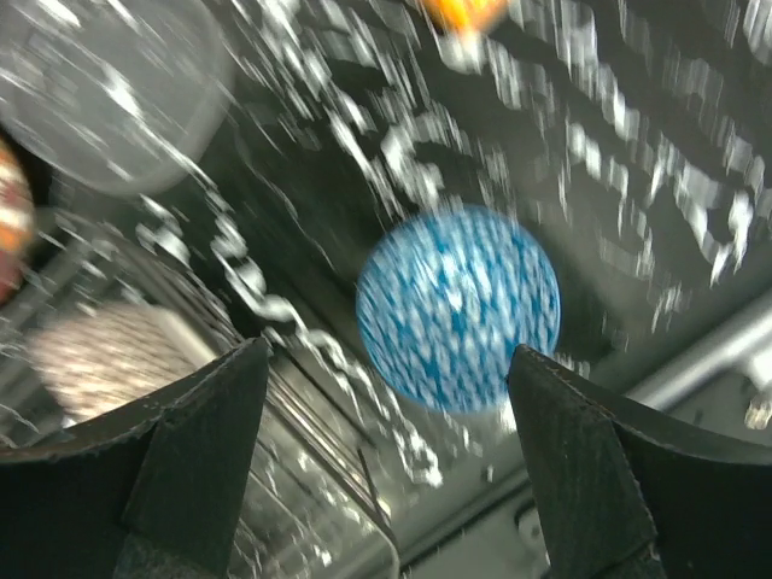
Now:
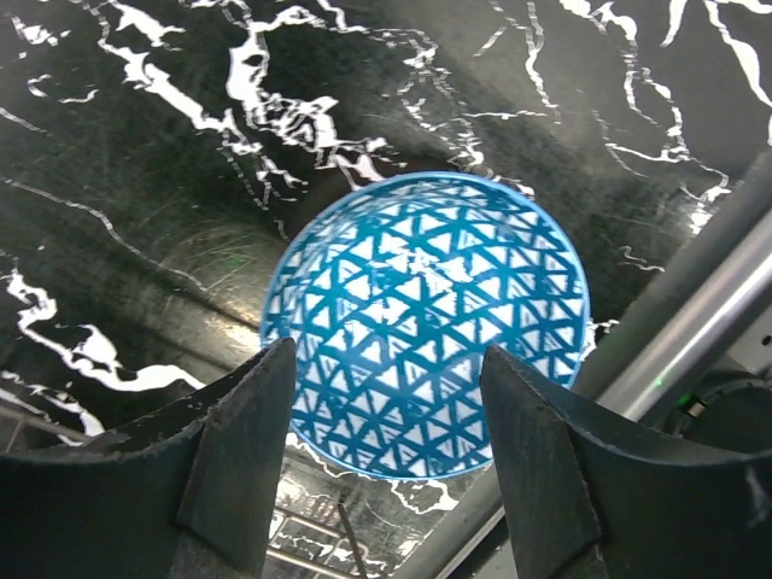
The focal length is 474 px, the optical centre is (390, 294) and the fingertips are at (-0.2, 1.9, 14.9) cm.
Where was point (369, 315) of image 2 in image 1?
[424, 305]
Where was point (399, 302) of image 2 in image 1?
[445, 304]
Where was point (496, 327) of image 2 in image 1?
[502, 337]
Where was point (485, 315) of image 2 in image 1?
[497, 325]
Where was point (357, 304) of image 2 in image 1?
[419, 295]
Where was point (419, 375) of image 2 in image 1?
[444, 354]
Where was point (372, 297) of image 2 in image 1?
[429, 295]
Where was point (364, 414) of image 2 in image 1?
[404, 362]
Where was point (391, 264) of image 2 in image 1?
[449, 282]
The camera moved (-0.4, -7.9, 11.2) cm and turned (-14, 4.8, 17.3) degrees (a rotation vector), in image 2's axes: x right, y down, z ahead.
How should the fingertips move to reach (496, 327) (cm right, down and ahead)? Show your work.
Match in image 1: (502, 337)
Lens distortion: small
Corrected for the turn = (502, 337) rotated by (14, -4.8, -17.3) degrees = (453, 193)
Parallax in y = 193 - 327 = -134 px
Pixels from centre = 193 - 294 = -101 px
Depth = (focal length * move down - pixels from centre * move ahead) / parallax = (474 * (-7.9) - (-101) * 11.2) / (-134) = (-3744.6 - (-1131.2)) / (-134) = -2613.4 / (-134) = 19.5 cm
Right of the camera = (x - centre x) * depth / focal length = (496 - 390) * 19.5 / 474 = 4.4 cm
Down from the camera = (y - centre y) * depth / focal length = (327 - 294) * 19.5 / 474 = 1.4 cm
From the fingertips = (right, down, depth) - fingertips = (4.4, 1.4, 19.5) - (-0.2, 1.9, 14.9) = (4.6, -0.5, 4.6) cm
Would the fingertips close on that exact spot? no
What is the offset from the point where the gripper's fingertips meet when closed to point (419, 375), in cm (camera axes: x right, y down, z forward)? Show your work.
Match in image 1: (444, 354)
Lens distortion: small
Corrected for the turn = (444, 354) rotated by (14, -4.8, -17.3) degrees = (402, 226)
Parallax in y = 226 - 375 = -149 px
Pixels from centre = 226 - 294 = -68 px
Depth = (focal length * move down - pixels from centre * move ahead) / parallax = (474 * (-7.9) - (-68) * 11.2) / (-149) = (-3744.6 - (-761.6)) / (-149) = -2983 / (-149) = 20.0 cm
Right of the camera = (x - centre x) * depth / focal length = (419 - 390) * 20.0 / 474 = 1.2 cm
Down from the camera = (y - centre y) * depth / focal length = (375 - 294) * 20.0 / 474 = 3.4 cm
From the fingertips = (right, down, depth) - fingertips = (1.2, 3.4, 20.0) - (-0.2, 1.9, 14.9) = (1.4, 1.5, 5.1) cm
Would the fingertips close on that exact spot? no
